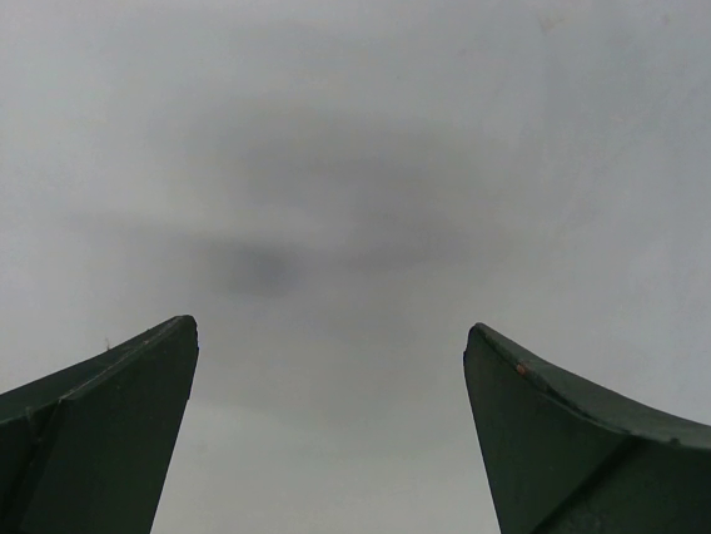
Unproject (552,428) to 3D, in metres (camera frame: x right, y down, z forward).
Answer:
(0.034, 0.028, 0.085)

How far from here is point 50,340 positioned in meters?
0.211

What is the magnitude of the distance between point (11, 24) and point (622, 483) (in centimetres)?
22.8

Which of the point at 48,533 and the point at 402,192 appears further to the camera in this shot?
the point at 402,192

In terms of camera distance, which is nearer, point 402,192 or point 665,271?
point 402,192

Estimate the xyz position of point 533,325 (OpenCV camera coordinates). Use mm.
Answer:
(88, 29, 243)

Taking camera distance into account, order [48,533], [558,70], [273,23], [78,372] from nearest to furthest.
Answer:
[48,533] < [78,372] < [273,23] < [558,70]

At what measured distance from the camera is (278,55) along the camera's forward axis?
7.58 inches

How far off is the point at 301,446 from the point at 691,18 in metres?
0.261

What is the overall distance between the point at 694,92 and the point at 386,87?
0.459ft

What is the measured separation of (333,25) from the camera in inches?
7.58

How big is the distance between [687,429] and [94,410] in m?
0.098

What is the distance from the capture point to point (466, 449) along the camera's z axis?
0.259 metres

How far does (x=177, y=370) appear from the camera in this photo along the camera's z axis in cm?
13.1

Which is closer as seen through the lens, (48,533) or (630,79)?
(48,533)

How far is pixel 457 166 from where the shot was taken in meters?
0.216

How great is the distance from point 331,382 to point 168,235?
0.101 metres

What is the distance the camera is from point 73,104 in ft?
0.612

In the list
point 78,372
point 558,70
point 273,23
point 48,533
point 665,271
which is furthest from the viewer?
point 665,271

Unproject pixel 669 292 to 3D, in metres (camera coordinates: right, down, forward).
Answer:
(0.159, 0.013, 0.250)

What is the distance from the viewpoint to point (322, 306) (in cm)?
22.5

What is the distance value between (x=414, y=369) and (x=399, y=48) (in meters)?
0.144

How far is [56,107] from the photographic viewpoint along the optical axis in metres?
0.186
